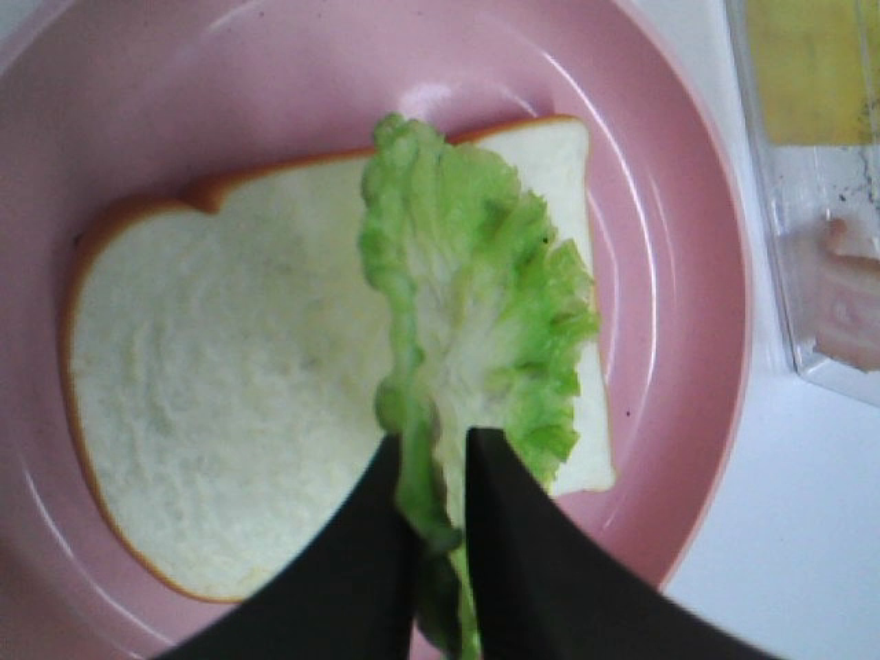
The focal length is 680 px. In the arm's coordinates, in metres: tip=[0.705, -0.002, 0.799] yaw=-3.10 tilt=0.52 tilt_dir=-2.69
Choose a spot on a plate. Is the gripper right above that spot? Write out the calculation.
Plate: pixel (129, 96)
Spot straight below the gripper: (357, 414)
Gap right in the picture ≈ -0.042 m
Gap up in the picture ≈ 0.068 m
Picture right, in the arm's axes = (cos(yaw), sin(yaw)) = (cos(-3.10), sin(-3.10)) = (-0.999, -0.042)
Picture up, in the arm's axes = (-sin(yaw), cos(yaw)) = (0.042, -0.999)
Move = gap right × picture right + gap up × picture up = -0.042 × (-0.999, -0.042) + 0.068 × (0.042, -0.999) = (0.045, -0.066) m
Target = tip + move = (0.705, -0.002) + (0.045, -0.066) = (0.750, -0.068) m
Distance to move = √(0.045² + (-0.066)²) = 0.080 m
Lined up (within 0.02 m)? 0.080 ≥ 0.02, so no
